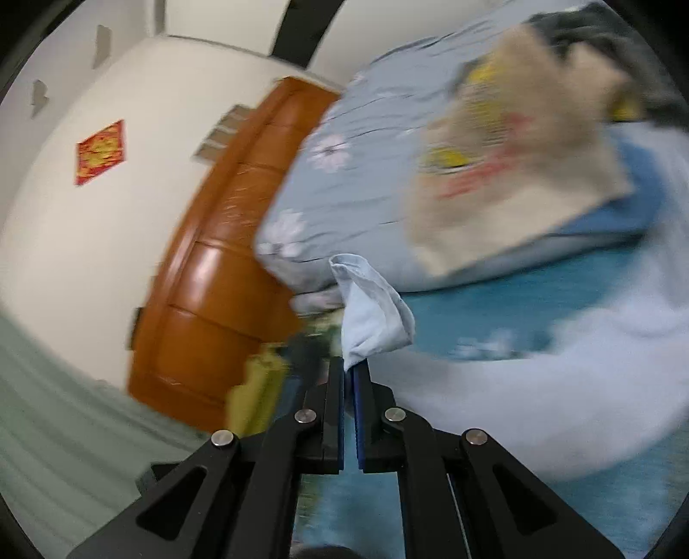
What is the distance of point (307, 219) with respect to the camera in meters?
0.74

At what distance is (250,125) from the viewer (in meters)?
1.01

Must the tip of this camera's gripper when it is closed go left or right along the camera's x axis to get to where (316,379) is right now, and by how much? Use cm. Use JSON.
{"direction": "left", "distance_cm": 5.9}

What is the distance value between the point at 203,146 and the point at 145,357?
102.9 cm

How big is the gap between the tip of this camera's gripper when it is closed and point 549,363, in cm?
22.2

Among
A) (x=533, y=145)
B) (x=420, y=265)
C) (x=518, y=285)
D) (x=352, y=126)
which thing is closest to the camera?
(x=533, y=145)

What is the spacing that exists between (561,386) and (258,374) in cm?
59.7

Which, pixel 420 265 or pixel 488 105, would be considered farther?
pixel 420 265

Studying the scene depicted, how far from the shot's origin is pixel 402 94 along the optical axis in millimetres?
698

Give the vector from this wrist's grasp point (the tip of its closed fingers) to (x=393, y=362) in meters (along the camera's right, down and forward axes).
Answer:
(0.088, 0.083, 0.328)

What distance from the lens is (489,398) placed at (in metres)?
0.25

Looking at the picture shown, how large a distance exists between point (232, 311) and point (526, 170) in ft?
3.11

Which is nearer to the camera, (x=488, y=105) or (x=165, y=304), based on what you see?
(x=488, y=105)

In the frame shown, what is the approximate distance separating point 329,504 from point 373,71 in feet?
4.77

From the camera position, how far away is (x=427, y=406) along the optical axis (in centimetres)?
33.7

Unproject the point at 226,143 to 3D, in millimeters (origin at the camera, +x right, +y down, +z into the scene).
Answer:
(-593, -771, 1080)

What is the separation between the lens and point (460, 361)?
321mm

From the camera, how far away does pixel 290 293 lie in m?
0.99

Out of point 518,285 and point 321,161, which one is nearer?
point 518,285

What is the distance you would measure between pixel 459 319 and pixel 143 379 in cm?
109.2

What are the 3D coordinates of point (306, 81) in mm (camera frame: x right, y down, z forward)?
(-205, -1184, 1093)

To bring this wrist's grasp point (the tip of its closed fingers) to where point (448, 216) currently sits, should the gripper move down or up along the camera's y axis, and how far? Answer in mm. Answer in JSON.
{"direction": "up", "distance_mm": 143}

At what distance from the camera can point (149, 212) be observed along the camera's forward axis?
3.132ft

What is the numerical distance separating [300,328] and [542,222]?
2.937ft

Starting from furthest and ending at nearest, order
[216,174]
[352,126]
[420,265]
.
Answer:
[216,174] → [352,126] → [420,265]

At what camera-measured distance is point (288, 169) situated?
100.4 centimetres

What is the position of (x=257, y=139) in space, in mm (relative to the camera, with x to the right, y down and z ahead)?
(-391, -704, 998)
